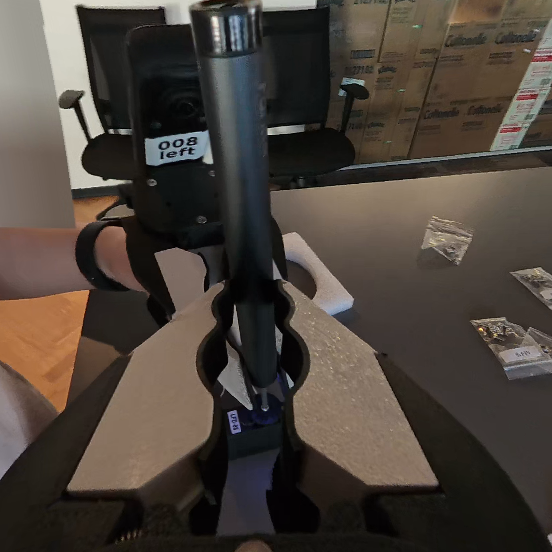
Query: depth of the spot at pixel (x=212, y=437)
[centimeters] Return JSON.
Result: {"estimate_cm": 6.9}
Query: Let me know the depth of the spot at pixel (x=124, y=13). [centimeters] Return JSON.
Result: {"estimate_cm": 190.9}
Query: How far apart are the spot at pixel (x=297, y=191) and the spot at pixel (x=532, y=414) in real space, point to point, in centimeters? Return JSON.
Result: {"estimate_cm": 36.1}
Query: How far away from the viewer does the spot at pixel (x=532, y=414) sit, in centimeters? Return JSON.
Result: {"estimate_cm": 27.0}
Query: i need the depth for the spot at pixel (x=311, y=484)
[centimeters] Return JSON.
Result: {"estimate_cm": 6.7}
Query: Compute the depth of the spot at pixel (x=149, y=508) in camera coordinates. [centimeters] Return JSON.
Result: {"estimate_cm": 5.7}
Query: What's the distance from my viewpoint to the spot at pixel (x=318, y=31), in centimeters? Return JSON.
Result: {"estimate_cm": 211.2}
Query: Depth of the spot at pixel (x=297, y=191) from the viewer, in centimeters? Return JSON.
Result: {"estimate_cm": 50.6}
